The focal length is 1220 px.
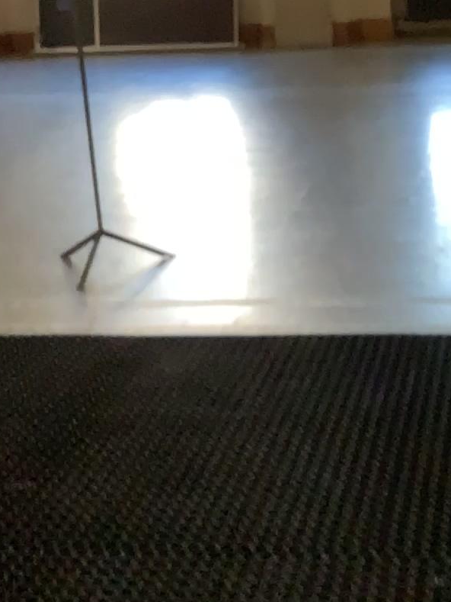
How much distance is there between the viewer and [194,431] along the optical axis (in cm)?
363

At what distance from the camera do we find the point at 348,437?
3.49m

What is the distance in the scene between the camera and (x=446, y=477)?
3.20 metres

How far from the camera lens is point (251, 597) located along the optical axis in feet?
9.02

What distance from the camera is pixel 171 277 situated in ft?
16.4

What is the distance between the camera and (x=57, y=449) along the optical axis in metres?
3.60

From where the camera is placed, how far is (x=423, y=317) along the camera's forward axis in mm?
4359

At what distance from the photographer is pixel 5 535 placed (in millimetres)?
3130
